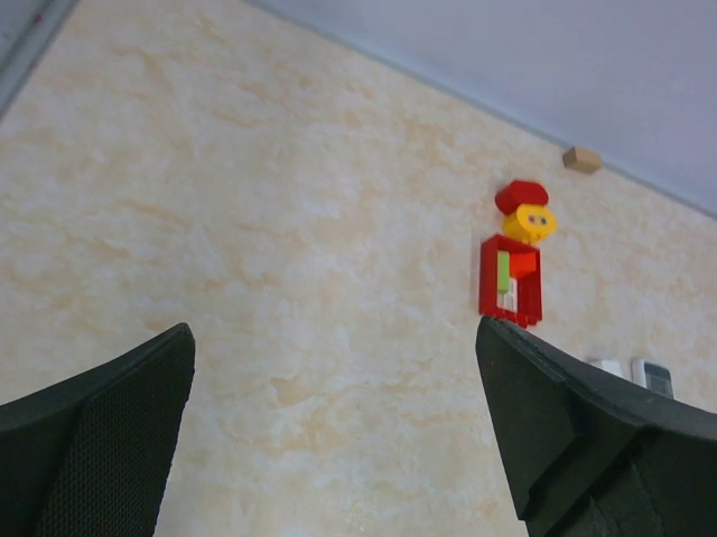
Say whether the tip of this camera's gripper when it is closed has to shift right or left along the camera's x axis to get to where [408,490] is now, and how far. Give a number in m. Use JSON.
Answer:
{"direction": "right", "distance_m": 0.052}

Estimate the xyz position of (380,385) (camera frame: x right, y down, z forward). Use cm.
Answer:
(2.1, 11.7, 48.5)

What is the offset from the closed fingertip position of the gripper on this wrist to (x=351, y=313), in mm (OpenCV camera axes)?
(-3, 28, 354)

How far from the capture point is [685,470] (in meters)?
0.063

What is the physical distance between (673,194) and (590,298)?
325mm

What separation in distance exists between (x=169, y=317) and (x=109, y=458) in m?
0.360

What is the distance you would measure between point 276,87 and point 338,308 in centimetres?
28.1

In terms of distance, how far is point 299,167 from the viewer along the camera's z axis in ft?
1.795

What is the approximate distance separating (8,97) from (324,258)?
0.341m

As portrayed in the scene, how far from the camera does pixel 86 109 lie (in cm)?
47.1

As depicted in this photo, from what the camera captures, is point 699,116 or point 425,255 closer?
point 425,255

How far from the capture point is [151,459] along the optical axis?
112 mm

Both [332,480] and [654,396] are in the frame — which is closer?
[654,396]

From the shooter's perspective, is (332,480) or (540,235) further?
(540,235)

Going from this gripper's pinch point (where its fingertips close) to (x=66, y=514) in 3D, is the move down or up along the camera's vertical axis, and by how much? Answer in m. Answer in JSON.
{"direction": "down", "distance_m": 0.021}

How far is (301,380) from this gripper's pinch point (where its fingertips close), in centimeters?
32.2

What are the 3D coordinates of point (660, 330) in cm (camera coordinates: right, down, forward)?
(42.0, 8.7, 68.2)

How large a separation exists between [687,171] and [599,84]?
25.3 cm

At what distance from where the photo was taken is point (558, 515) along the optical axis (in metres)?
0.097

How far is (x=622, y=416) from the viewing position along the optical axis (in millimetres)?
78

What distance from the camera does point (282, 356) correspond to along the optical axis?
45.7 cm

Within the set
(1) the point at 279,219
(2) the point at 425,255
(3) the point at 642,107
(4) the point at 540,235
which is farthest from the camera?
(3) the point at 642,107

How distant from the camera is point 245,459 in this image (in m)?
0.411

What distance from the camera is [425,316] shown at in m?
0.538

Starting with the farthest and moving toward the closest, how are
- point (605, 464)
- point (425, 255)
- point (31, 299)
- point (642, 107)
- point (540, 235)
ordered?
point (642, 107), point (540, 235), point (425, 255), point (31, 299), point (605, 464)

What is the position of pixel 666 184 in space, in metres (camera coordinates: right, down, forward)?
(0.512, -0.141, 0.816)

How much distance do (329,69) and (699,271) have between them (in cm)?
64.9
